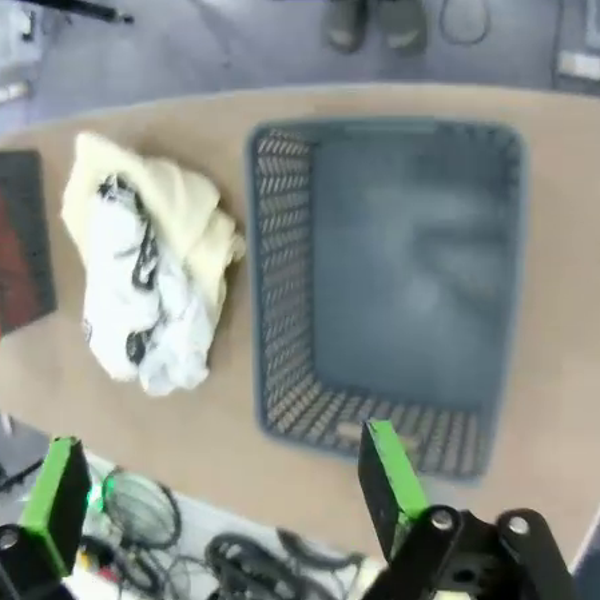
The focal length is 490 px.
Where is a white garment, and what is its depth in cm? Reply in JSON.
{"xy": [148, 325], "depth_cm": 57.1}
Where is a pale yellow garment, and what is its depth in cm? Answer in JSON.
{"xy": [181, 198], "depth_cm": 50.5}
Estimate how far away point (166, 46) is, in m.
1.48
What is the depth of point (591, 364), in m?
0.40
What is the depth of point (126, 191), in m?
0.52
